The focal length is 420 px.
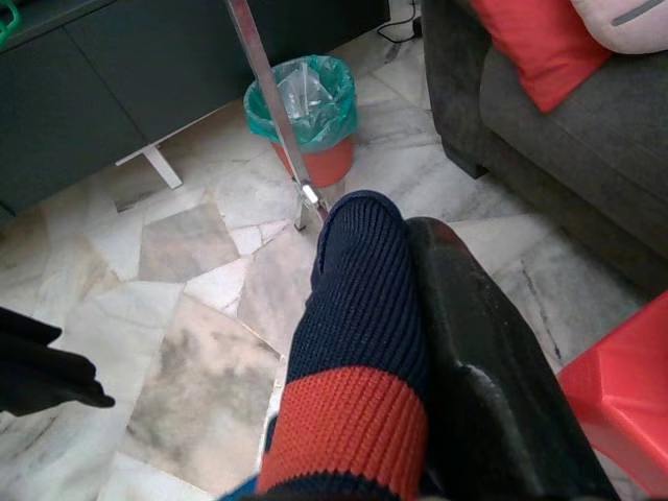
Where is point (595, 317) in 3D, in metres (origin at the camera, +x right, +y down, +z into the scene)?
(0.474, 0.136, 0.766)

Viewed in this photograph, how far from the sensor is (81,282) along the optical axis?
1.039 m

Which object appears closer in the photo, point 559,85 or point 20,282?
point 559,85

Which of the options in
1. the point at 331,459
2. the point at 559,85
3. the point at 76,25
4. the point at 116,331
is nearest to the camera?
the point at 331,459

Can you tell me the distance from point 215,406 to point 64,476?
1.059 ft

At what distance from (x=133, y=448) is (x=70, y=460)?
0.135 metres

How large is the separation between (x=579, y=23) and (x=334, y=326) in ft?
2.137

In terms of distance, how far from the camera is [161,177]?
1.194m

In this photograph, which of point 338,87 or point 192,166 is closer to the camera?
point 338,87

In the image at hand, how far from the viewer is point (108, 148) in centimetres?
95.0

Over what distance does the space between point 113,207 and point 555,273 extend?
1.132 metres

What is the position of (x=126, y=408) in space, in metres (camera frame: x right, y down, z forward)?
(-0.435, 0.338, 0.845)

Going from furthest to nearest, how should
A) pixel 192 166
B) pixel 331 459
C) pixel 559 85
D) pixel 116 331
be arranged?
pixel 192 166, pixel 116 331, pixel 559 85, pixel 331 459

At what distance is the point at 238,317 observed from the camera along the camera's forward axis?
0.910 m

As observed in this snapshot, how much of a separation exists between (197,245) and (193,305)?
163 millimetres

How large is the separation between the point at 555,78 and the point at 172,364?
34.36 inches

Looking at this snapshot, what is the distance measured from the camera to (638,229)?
0.609 m

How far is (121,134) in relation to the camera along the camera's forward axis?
94.1 centimetres

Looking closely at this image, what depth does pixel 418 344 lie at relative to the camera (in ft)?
0.200

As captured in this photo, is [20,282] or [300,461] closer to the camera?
[300,461]

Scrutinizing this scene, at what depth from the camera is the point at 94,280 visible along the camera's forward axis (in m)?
1.035

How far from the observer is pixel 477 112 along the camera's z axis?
2.621 feet

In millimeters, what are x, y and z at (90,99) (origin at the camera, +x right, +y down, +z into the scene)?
(-523, -304, 866)
